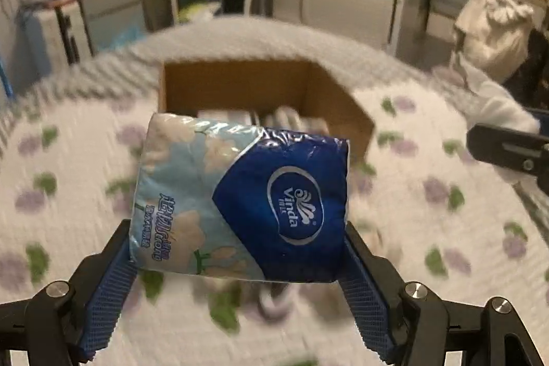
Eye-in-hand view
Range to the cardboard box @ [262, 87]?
0.457 m.
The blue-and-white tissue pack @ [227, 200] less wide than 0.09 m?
Yes.
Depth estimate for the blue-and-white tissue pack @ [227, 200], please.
0.099 m.
